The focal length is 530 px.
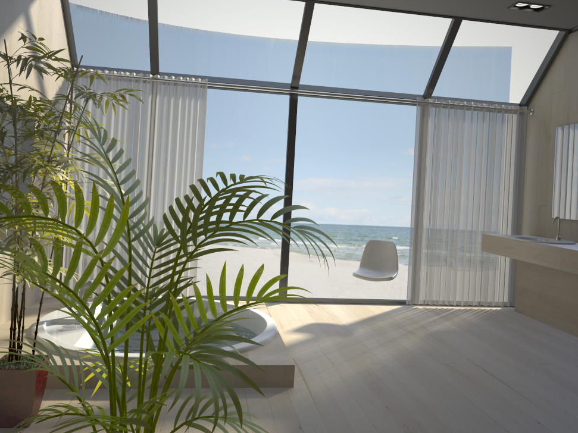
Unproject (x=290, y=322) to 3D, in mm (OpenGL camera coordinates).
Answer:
(10, -885, -4468)

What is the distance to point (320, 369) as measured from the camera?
336 centimetres

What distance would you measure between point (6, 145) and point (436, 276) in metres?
3.99

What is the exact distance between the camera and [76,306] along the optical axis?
1.31m

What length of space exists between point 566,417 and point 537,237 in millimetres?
2755

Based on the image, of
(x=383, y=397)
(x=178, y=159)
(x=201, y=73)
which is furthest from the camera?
(x=201, y=73)

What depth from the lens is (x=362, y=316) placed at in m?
4.84

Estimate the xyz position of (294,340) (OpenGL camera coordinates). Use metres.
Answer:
(0.04, -0.91, -3.95)

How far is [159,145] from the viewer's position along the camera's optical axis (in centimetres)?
483

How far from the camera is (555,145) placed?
4.98 metres

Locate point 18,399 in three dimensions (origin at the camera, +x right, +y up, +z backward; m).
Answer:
(-1.18, -0.80, -2.36)

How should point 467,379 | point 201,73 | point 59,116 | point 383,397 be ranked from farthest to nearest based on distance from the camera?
1. point 201,73
2. point 467,379
3. point 383,397
4. point 59,116

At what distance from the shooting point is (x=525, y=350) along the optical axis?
13.2 feet

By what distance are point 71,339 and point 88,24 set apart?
1228 centimetres

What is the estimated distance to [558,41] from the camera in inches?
194

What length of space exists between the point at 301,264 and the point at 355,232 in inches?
73.5

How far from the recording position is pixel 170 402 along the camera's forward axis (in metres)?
2.75

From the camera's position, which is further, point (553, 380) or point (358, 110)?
point (358, 110)

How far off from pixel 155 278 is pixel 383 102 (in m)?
2.81

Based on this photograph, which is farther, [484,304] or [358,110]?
[358,110]

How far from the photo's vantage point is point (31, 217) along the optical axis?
121 centimetres

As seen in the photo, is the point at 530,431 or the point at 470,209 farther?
the point at 470,209

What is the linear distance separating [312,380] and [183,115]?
2795 mm
